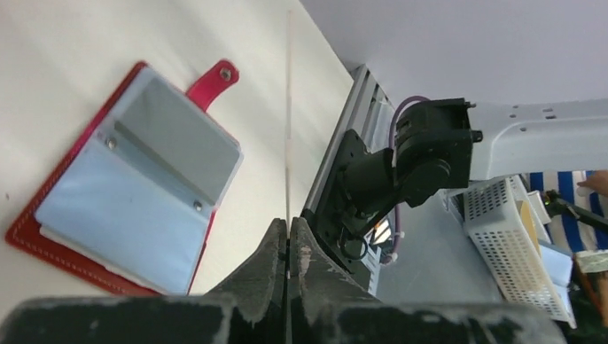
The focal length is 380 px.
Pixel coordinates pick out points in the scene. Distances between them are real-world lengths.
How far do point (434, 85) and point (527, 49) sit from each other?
14.5 centimetres

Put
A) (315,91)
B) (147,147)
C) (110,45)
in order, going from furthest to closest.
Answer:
(315,91) → (110,45) → (147,147)

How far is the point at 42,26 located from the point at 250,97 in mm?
180

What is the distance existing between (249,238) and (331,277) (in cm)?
22.4

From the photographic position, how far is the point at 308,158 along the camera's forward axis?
417mm

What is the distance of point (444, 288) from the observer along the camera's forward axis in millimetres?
573

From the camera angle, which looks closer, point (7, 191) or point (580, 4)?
point (7, 191)

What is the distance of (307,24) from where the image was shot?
54.7 centimetres

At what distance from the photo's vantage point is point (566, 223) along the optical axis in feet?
4.23

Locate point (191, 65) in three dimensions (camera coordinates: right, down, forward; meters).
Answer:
(-0.096, -0.091, 0.325)

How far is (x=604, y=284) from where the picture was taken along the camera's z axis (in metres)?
2.72

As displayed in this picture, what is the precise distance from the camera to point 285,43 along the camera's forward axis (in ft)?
1.55

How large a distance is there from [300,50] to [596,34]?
0.44 m

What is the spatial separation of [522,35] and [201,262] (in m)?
0.59

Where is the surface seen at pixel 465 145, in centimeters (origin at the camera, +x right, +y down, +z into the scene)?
(14.2, -2.3, 34.0)

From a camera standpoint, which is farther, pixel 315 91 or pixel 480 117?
pixel 315 91

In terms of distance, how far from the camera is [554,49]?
58.8 cm

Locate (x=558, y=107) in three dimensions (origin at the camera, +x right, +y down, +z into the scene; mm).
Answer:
(226, -57, 344)

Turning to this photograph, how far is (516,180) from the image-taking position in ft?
2.64

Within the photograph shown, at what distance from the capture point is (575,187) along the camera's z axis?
1.31 metres

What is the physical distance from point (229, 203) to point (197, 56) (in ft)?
0.44

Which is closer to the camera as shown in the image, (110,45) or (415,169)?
(110,45)

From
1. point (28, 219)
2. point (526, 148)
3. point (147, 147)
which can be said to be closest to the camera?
point (28, 219)
